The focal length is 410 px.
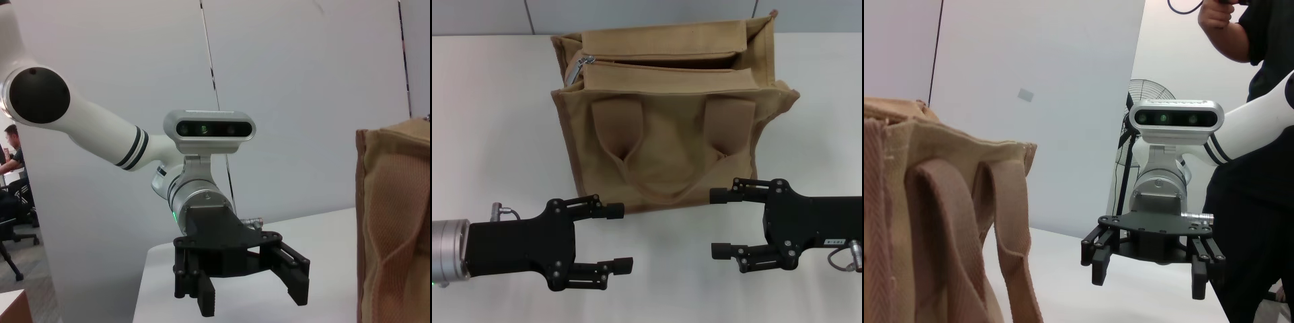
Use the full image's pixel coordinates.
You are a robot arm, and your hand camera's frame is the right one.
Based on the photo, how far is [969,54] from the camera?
85.0 centimetres

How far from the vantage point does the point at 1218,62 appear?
7.369 feet

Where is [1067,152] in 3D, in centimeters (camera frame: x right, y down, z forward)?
(-1.5, -2.2, 86.1)

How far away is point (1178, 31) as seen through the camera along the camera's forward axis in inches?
87.98

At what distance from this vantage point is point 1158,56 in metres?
2.263

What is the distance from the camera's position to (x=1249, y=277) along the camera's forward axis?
97.9 centimetres

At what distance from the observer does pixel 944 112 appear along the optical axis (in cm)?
87.1

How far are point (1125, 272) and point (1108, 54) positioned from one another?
424 mm

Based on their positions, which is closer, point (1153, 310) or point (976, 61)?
point (1153, 310)

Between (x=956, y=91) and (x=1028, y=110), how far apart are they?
15.6 cm

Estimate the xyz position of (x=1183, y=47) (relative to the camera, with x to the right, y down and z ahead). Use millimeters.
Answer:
(593, -631, 2246)

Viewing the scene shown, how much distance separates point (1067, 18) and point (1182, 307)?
1.884 ft

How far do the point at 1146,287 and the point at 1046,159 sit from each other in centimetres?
33.7

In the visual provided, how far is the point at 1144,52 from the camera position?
2265 millimetres

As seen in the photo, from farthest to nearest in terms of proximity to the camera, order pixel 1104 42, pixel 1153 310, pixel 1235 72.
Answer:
1. pixel 1235 72
2. pixel 1104 42
3. pixel 1153 310

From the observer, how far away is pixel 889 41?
715mm

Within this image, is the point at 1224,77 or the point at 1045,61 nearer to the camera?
the point at 1045,61
